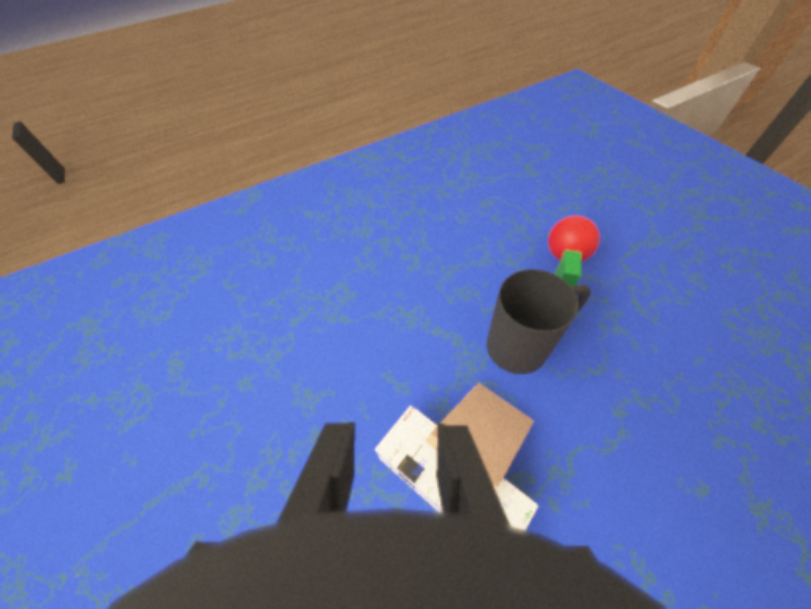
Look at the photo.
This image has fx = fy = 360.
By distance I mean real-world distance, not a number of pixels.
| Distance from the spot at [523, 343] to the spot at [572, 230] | 18.7 cm |
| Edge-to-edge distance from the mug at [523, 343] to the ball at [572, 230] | 7.8 cm |
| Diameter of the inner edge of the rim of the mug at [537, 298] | 7.1 cm |
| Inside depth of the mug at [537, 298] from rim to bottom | 9.1 cm |
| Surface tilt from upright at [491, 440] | 57° |
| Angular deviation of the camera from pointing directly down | 34° |
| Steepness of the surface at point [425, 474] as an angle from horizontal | 0° |
